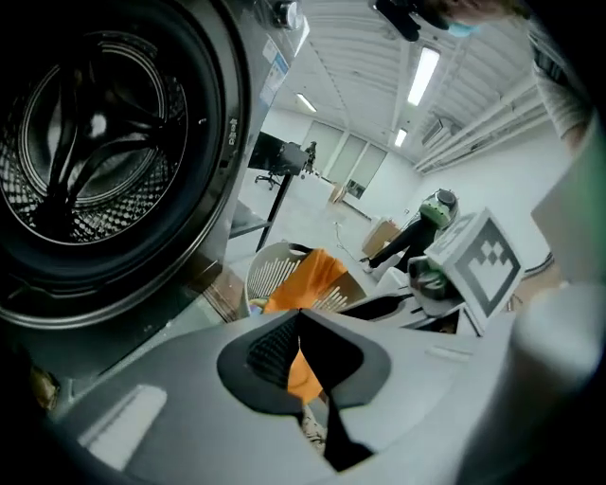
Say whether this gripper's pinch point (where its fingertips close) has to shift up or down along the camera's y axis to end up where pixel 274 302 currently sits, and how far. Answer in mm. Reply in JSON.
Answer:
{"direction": "down", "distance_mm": 144}

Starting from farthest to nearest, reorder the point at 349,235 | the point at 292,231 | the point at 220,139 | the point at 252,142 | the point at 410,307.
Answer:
the point at 349,235
the point at 292,231
the point at 252,142
the point at 220,139
the point at 410,307

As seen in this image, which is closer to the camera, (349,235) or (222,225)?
(222,225)

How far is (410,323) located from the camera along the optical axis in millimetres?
82

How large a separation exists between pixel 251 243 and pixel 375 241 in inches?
72.27

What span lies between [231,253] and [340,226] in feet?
7.396

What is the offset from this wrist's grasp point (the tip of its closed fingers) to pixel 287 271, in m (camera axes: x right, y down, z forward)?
(-0.051, 0.053, 0.363)

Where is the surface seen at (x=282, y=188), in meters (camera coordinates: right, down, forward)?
(-0.110, -0.322, 0.865)

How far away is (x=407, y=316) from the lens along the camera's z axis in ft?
0.301

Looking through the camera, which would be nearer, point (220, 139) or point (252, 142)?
point (220, 139)

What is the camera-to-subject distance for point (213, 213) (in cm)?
30.2

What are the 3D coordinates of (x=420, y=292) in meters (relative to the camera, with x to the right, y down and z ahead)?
(0.114, 0.049, 0.107)

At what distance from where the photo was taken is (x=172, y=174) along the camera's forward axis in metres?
0.228

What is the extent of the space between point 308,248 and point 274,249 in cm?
13.1

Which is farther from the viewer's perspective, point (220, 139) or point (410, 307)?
point (220, 139)

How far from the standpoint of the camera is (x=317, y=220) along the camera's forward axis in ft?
8.424

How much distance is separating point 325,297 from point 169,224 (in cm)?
46.9

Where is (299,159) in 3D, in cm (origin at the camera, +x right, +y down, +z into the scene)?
(-0.2, -45.0, 73.6)

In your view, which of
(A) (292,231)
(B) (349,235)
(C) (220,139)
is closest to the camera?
(C) (220,139)

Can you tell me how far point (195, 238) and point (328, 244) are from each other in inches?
70.05

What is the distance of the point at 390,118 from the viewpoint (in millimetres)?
2543

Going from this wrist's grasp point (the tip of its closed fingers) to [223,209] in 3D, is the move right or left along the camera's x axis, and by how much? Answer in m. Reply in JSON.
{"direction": "left", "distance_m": 0.200}

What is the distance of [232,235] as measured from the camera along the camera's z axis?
71.7cm

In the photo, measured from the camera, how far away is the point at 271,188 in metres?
2.825

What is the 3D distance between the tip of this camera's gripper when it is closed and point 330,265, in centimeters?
34.6

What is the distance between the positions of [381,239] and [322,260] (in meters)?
1.996

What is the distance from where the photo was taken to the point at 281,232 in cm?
168.0
